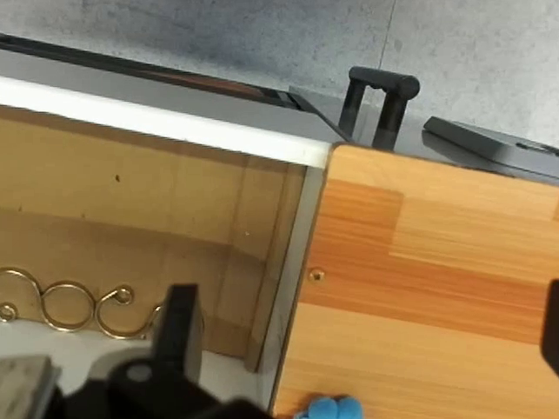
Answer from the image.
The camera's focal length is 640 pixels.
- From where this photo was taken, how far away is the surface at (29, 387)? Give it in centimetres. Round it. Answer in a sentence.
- The camera sees the surface at (29, 387) at a depth of 10 cm.
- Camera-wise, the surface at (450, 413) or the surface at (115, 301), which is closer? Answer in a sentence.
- For the surface at (450, 413) versus the surface at (115, 301), closer to the camera is the surface at (450, 413).
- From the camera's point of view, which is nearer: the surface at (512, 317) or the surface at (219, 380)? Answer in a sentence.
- For the surface at (512, 317) versus the surface at (219, 380), closer to the camera is the surface at (512, 317).
